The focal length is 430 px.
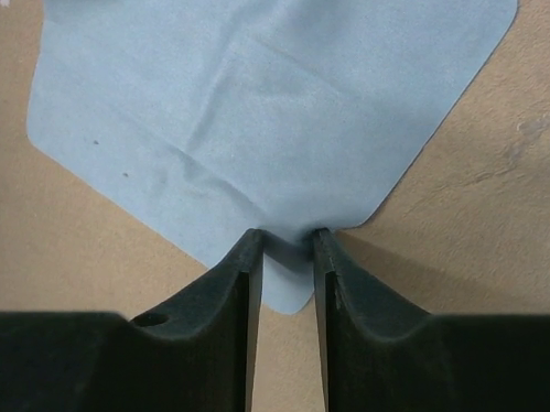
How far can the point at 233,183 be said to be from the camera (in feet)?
0.514

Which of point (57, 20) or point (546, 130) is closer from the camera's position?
point (546, 130)

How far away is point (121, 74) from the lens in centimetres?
15.7

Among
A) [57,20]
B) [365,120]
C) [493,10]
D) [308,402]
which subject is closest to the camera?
[493,10]

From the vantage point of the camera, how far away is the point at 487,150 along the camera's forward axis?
0.122 metres

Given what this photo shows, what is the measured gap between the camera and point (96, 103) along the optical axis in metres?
0.165

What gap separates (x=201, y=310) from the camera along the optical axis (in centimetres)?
8.2

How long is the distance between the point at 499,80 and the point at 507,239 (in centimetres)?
4.8

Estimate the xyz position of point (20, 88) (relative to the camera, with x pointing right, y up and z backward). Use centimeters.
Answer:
(-10.3, 4.8, -17.6)

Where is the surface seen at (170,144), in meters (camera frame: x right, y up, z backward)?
(-0.038, 0.023, -0.160)

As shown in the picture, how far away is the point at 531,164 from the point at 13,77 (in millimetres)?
191

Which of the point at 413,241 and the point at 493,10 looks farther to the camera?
the point at 413,241

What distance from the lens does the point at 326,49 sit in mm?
128

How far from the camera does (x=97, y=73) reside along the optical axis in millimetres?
160

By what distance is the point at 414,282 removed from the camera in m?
0.146

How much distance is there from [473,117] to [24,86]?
0.552ft

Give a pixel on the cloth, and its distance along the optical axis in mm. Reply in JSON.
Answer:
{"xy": [262, 77], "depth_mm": 138}

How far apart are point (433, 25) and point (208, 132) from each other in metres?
0.080
